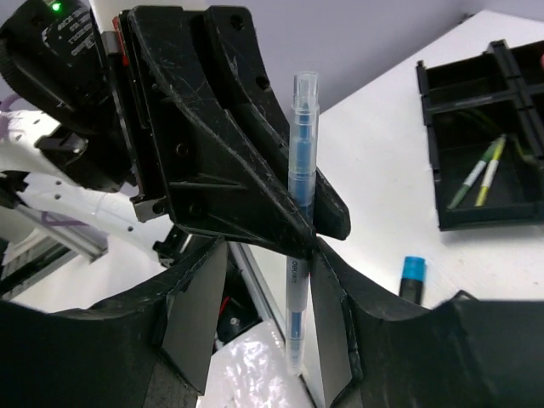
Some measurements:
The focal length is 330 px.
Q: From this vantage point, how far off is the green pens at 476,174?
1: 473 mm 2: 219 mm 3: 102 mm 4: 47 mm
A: 1
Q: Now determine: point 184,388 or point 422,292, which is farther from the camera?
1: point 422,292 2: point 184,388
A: 1
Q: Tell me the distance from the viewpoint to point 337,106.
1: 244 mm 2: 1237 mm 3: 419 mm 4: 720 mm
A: 4
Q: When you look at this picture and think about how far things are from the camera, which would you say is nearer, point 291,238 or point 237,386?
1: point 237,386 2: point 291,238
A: 2
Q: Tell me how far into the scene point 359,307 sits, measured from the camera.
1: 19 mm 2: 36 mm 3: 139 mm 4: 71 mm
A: 4
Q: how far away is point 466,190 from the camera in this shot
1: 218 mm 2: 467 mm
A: 2
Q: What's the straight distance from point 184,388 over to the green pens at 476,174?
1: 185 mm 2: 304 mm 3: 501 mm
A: 3
